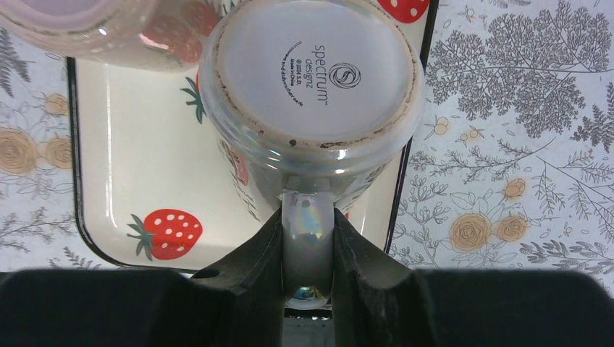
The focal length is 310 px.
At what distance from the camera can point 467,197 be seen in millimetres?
284

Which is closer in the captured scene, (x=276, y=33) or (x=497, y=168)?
(x=276, y=33)

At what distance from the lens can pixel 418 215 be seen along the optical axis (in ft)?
0.94

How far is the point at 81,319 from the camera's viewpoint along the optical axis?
31 millimetres

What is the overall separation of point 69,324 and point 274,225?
8.7 cm

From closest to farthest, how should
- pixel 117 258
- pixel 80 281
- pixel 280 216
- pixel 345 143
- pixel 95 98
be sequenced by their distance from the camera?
pixel 80 281 < pixel 345 143 < pixel 280 216 < pixel 95 98 < pixel 117 258

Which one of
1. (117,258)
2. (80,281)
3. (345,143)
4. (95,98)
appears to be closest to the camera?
(80,281)

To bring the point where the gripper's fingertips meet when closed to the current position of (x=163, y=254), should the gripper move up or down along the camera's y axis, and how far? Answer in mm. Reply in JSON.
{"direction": "down", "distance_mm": 50}

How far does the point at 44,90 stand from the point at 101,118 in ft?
0.16

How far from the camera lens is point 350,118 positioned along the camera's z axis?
0.348 feet

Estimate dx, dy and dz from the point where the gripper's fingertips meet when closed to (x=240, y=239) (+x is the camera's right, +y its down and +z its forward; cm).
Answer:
(-6.1, 3.8, 13.2)

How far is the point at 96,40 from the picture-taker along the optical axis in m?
0.13

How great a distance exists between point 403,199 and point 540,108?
140 mm

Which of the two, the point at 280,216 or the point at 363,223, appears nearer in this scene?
the point at 280,216

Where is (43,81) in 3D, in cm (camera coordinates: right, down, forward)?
(-21.2, -7.6, 24.6)

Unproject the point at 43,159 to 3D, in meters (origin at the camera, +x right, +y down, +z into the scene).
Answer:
(-0.224, -0.015, 0.260)

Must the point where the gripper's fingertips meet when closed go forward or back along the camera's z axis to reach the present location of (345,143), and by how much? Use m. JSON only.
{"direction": "back", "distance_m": 0.047}

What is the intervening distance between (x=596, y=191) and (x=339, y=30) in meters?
0.31

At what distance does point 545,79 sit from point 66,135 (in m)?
0.40

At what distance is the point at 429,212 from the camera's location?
286 mm

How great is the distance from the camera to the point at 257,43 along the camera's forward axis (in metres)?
0.11

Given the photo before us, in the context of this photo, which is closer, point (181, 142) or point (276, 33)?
point (276, 33)

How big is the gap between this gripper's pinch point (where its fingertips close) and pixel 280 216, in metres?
0.03

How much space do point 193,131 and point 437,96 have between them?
0.672 feet

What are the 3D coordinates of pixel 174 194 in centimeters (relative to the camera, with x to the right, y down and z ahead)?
(-11.7, 1.5, 26.9)

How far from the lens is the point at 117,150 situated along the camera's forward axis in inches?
10.12

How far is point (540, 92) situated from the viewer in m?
0.26
